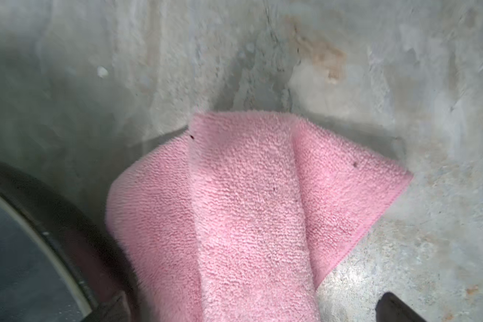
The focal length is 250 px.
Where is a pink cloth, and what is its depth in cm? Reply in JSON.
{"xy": [244, 197], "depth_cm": 14.3}
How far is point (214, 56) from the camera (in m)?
0.182
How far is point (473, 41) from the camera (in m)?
0.163
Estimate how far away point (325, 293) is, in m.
0.196
